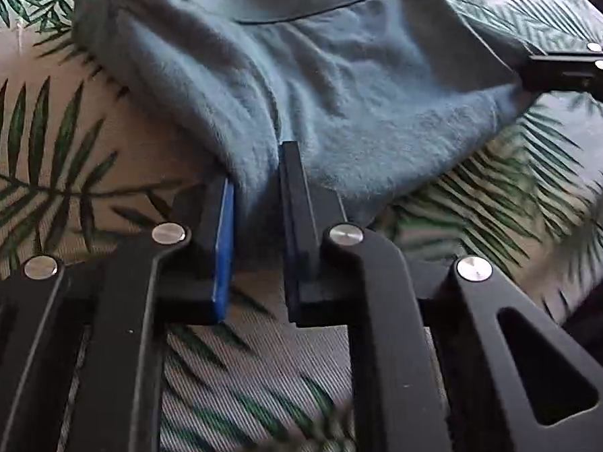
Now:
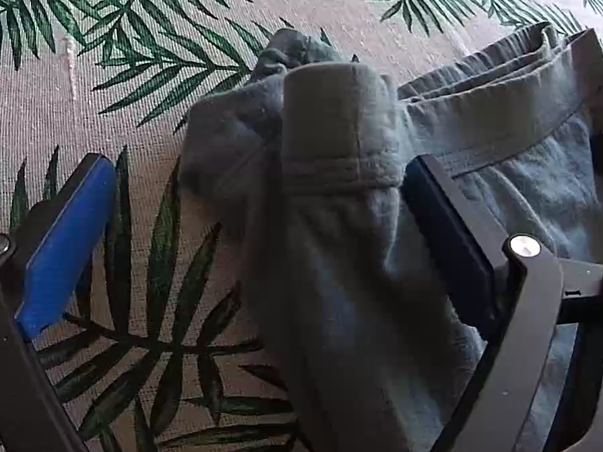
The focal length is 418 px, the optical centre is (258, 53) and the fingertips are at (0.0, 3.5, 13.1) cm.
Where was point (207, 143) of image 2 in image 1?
[103, 70]
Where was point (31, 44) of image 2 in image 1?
out of view
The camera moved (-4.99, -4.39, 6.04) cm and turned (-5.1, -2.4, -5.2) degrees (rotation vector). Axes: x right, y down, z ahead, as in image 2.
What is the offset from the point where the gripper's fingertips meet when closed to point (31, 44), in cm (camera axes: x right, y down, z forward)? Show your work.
In image 1: out of view, so can't triangulate
Depth ≈ 14.5 cm
Right of the camera ≈ -8.8 cm
Down from the camera ≈ -0.3 cm
Offset = (right, down, depth) - fingertips = (-8.8, -0.3, 14.5) - (0.0, 3.5, 13.1) = (-8.8, -3.8, 1.4) cm
If I closed now, would that point be between the fingertips? no
